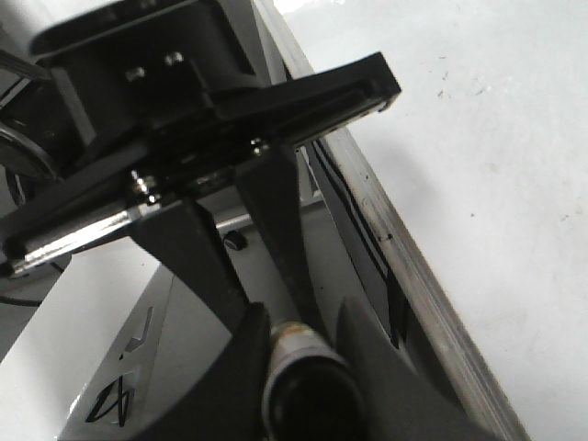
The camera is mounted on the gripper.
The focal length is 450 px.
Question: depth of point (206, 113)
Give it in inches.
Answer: 5.5

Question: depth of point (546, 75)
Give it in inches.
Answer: 8.6

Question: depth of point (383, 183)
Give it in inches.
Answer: 11.4

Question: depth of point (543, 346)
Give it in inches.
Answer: 7.8

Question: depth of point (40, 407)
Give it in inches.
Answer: 16.2

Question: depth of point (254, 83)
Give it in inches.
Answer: 6.0

